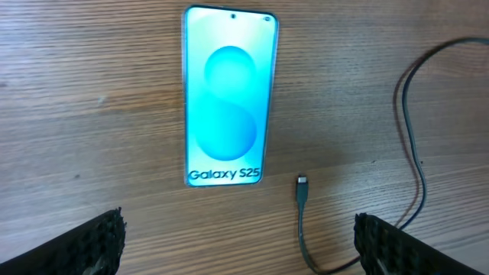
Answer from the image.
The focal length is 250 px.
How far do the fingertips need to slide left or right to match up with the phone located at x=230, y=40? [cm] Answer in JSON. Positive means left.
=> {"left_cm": 1.0}
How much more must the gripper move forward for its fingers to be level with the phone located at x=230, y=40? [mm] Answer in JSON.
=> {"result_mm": 127}
